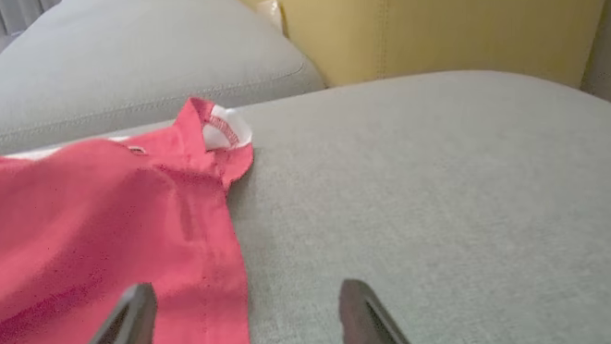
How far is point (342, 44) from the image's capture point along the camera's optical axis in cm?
64.4

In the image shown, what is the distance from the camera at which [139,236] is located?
0.594 feet

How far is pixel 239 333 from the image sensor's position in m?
0.166

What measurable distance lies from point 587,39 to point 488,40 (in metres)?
0.140

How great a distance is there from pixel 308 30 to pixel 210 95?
0.793 ft

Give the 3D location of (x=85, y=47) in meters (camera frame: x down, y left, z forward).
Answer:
(-0.191, 0.337, 0.703)

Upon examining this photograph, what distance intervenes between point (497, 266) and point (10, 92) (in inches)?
24.79

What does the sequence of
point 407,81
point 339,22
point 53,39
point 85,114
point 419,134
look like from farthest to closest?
point 53,39, point 339,22, point 85,114, point 407,81, point 419,134

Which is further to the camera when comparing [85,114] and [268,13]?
[268,13]

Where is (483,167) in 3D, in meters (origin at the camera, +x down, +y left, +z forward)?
(-0.001, -0.100, 0.281)

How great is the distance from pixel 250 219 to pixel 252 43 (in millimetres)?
522

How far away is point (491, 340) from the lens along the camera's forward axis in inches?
6.73

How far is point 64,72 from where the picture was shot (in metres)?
0.622

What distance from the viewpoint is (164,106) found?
579mm

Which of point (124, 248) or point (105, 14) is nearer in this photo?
point (124, 248)

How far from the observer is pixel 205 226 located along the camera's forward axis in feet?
0.637

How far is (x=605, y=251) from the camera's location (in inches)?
8.48

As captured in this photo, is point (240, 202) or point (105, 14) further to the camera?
point (105, 14)

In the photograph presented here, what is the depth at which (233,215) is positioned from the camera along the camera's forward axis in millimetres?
242

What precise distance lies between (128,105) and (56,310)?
445 mm

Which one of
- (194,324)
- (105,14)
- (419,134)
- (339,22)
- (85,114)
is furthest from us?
(105,14)

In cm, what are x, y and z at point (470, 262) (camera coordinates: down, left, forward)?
(4.0, -7.2, 20.8)

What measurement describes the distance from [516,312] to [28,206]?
0.197 metres
